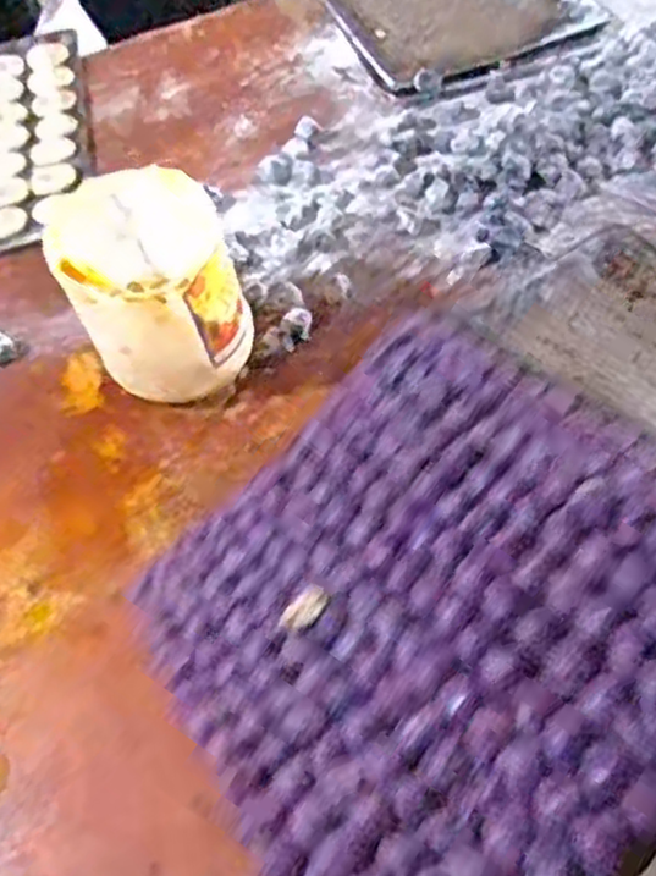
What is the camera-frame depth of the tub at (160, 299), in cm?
78.6
